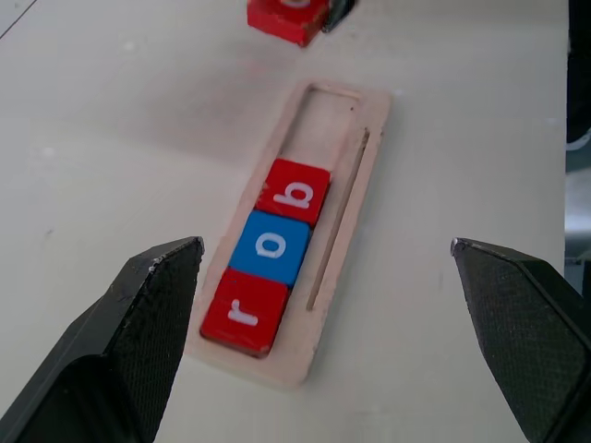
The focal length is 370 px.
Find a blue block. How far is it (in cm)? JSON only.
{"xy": [270, 251], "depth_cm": 17.0}
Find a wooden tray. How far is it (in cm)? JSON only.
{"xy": [329, 126], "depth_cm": 20.9}
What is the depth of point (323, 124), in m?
0.21
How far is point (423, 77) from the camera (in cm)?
22.5
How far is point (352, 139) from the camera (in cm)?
20.3
